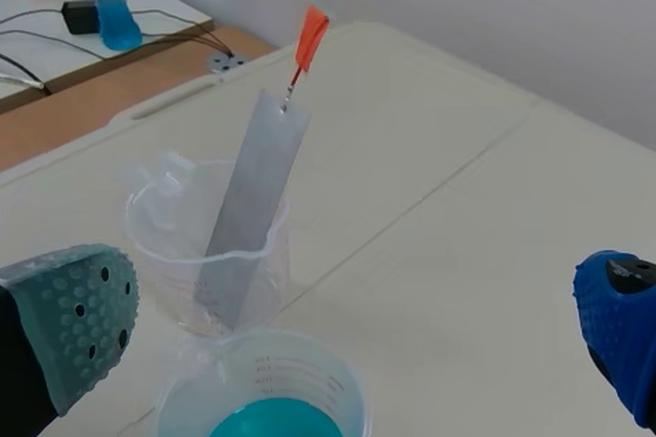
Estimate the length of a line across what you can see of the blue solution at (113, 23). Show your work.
Real size: about 6.4 cm
Edges: (99, 31), (131, 15)
Size in the image = sqrt((131 - 99)^2 + (31 - 15)^2) = 36 px
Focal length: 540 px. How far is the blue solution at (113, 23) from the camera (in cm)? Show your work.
Depth = focal length * real size / size in the image = 540 * 6.4 / 36 = 96.0 cm
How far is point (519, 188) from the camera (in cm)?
47.3
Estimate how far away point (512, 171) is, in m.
0.49
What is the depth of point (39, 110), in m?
0.85
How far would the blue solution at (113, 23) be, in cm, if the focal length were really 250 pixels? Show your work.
Depth = focal length * real size / size in the image = 250 * 6.4 / 36 = 44.4 cm
